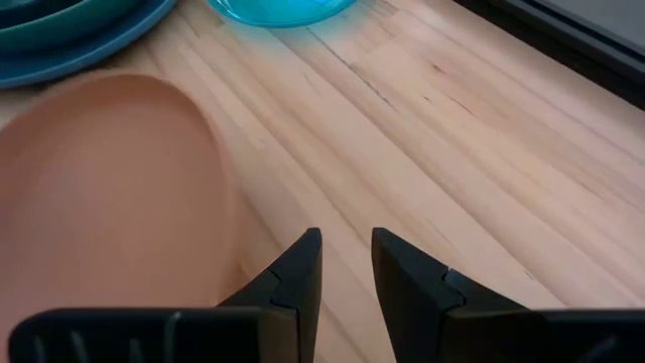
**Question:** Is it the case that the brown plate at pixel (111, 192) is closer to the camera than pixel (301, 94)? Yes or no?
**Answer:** Yes

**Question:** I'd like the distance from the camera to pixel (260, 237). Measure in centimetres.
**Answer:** Roughly 18.6 cm

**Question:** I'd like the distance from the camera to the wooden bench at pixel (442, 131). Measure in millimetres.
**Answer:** Roughly 208 mm

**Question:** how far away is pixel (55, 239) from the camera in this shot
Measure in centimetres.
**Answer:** Roughly 17.6 cm

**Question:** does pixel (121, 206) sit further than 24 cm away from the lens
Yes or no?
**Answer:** No

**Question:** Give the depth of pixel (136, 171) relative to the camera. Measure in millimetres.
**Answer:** Roughly 188 mm

